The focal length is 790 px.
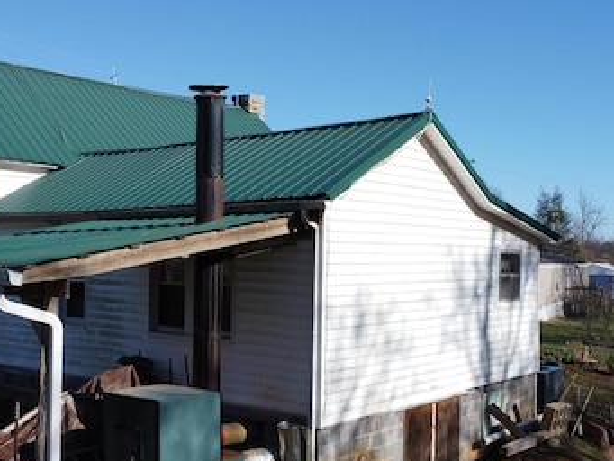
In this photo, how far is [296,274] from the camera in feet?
33.0

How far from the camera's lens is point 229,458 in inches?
355

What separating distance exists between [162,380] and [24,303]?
381 centimetres

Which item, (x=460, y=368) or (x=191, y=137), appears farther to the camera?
(x=191, y=137)

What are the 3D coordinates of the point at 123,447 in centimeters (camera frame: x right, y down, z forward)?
(-197, 232, 838)

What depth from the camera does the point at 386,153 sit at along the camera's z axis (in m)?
10.7

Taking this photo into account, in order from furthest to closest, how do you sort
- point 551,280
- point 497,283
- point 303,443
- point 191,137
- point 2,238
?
point 551,280 > point 191,137 > point 497,283 > point 2,238 > point 303,443

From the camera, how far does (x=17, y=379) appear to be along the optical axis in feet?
47.0

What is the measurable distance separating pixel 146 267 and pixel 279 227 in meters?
3.04

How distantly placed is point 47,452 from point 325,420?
3709 millimetres

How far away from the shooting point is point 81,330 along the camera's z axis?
42.1 ft

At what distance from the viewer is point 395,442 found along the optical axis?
11.2 metres

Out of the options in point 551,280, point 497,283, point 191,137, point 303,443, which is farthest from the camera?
point 551,280

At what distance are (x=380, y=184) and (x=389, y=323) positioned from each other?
6.43 feet

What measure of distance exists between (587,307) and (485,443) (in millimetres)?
19280

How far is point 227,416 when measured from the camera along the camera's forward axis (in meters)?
10.6

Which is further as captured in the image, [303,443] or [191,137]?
[191,137]

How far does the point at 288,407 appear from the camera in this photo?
1000 cm

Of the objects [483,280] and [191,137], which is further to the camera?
[191,137]

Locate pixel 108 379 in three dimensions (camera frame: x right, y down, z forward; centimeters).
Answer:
(-260, 195, 1029)

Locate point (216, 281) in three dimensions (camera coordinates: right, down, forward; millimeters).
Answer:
(-1105, 631, 9695)

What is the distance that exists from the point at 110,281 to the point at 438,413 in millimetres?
5509

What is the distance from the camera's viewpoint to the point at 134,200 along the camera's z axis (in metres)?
12.3
